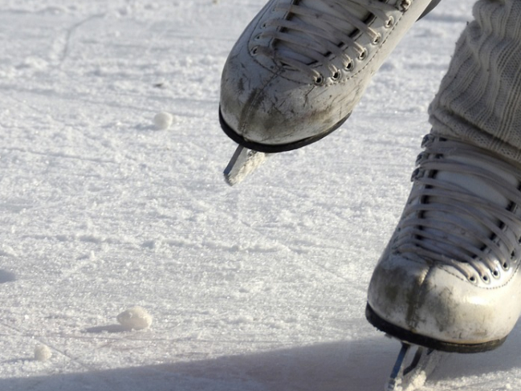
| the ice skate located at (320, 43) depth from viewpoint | 43 inches |
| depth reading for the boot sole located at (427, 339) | 38 inches |
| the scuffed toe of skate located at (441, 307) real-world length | 4 inches |
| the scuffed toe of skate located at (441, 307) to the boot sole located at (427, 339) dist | 1 inch |
